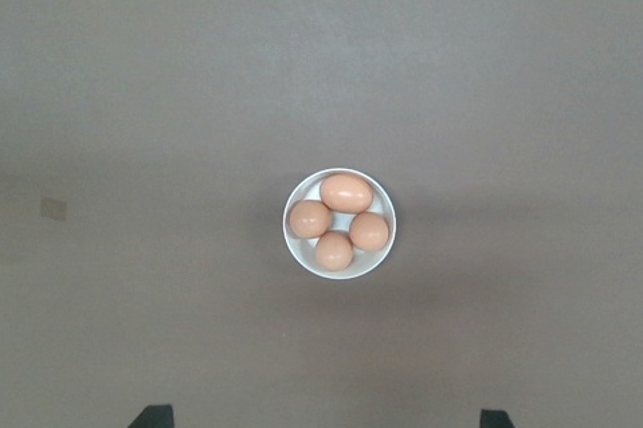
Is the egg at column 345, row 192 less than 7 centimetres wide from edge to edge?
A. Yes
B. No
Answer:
A. Yes
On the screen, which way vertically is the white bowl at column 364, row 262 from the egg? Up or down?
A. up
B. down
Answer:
B. down
